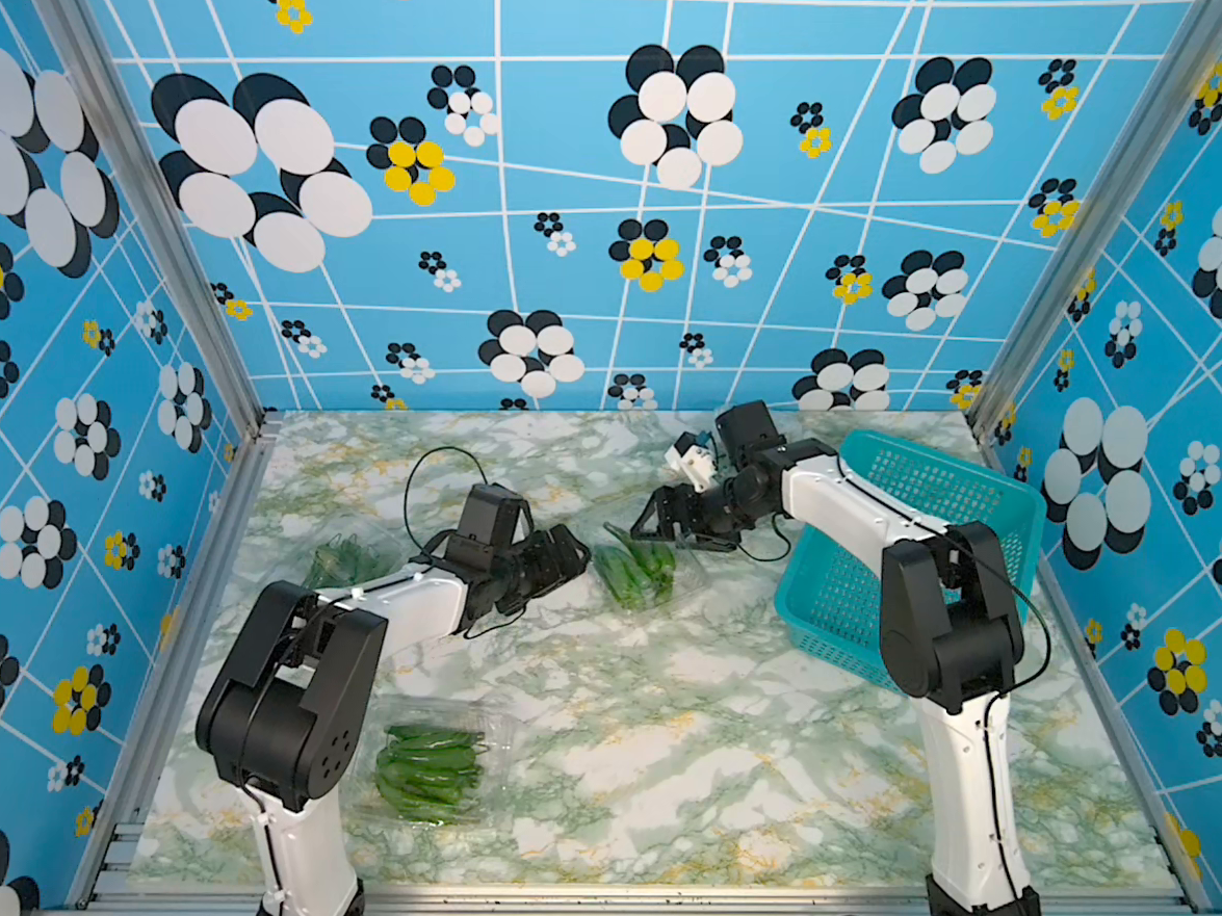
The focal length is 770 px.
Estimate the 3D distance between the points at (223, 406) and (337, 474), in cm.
22.1
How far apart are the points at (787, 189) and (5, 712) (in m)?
1.043
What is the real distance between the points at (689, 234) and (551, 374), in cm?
31.1
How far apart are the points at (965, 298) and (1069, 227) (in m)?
0.148
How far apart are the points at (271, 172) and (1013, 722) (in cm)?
112.0
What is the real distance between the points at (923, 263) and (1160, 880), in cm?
77.6
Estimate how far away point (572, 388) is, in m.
1.222
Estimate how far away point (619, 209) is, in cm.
99.8
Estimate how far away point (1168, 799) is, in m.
0.887
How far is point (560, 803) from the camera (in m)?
0.853
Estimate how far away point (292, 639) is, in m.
0.561
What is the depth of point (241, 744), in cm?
50.2
